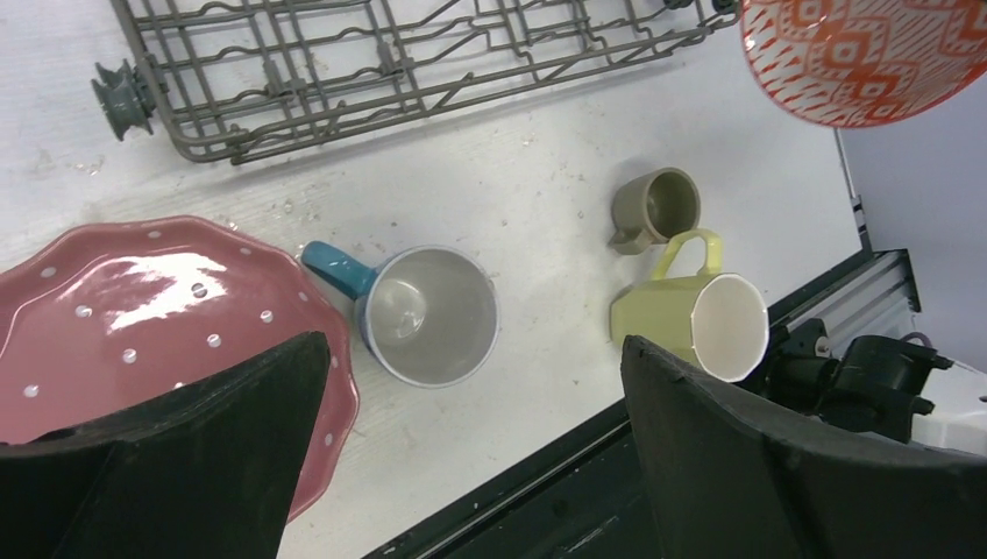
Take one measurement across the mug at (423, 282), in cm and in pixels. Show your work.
Real span ≈ 7.5 cm
Endpoints: (361, 331), (462, 253)
Span in pixels = √((462 - 361)² + (331 - 253)²) = 128 px
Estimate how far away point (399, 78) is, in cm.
38.7
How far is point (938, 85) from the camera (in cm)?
21.2
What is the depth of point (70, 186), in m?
0.300
